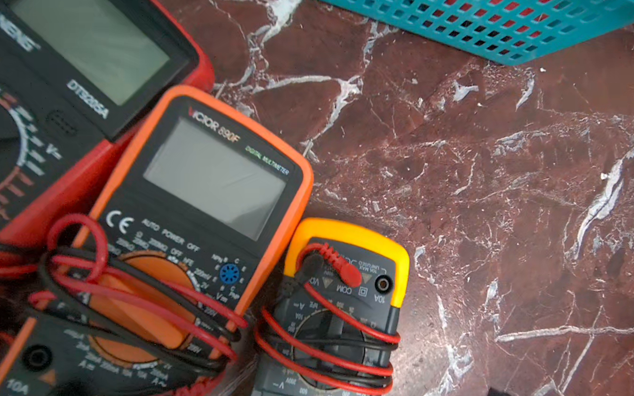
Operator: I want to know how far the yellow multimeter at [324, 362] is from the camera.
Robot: 14.4cm
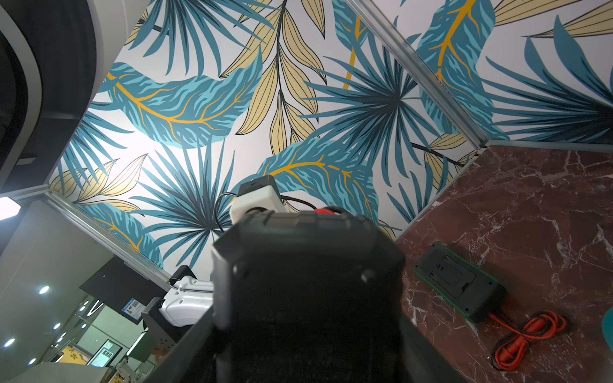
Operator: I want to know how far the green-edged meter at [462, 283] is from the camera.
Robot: 39.7cm
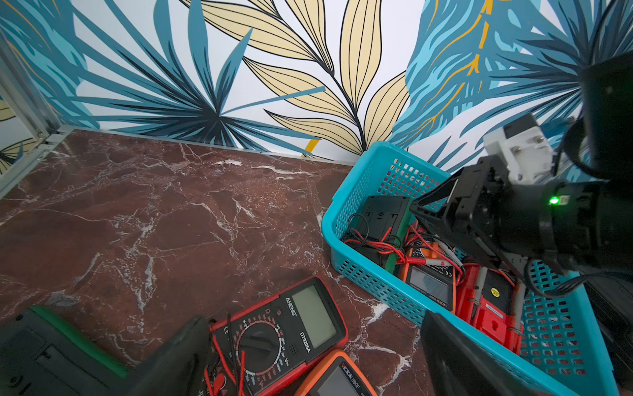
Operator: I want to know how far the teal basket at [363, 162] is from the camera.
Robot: 37.6cm
